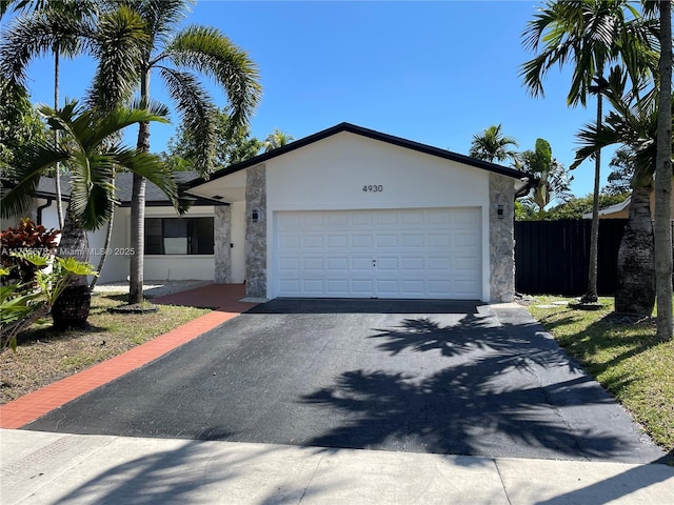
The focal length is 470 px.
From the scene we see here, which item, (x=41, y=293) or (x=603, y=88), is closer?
(x=41, y=293)

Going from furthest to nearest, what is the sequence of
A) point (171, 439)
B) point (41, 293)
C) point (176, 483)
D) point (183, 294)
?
point (183, 294)
point (41, 293)
point (171, 439)
point (176, 483)

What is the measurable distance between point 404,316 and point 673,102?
249 inches

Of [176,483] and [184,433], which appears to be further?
[184,433]

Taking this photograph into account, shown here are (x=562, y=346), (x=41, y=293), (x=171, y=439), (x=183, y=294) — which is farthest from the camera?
(x=183, y=294)

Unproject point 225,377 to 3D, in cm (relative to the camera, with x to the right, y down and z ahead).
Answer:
(-150, 168, 628)

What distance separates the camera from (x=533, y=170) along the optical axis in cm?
2841

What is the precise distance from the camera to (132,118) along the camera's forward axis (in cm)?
807

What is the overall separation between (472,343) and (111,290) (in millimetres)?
11015

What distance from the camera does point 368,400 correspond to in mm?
5301

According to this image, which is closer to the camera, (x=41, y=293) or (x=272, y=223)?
(x=41, y=293)

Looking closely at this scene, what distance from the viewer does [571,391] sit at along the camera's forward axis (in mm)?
5418

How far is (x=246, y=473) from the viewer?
3.73 m

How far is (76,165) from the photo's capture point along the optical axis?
743cm

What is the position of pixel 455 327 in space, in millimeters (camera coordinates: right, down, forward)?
(2221, 1412, 8734)

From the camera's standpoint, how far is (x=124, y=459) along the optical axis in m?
4.04

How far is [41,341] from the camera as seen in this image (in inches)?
298

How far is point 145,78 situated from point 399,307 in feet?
26.0

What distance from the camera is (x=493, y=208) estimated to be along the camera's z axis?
1128 centimetres

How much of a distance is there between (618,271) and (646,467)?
19.2 feet

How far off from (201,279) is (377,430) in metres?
13.9

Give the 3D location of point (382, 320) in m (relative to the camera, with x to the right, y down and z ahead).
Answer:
(0.93, 1.38, 9.47)

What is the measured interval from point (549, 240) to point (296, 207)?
24.4 feet
